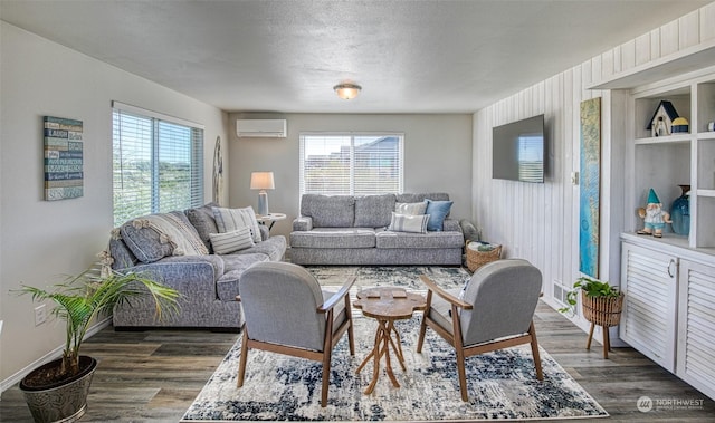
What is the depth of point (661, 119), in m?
2.90
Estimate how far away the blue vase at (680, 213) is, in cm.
292.6
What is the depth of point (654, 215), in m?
2.90
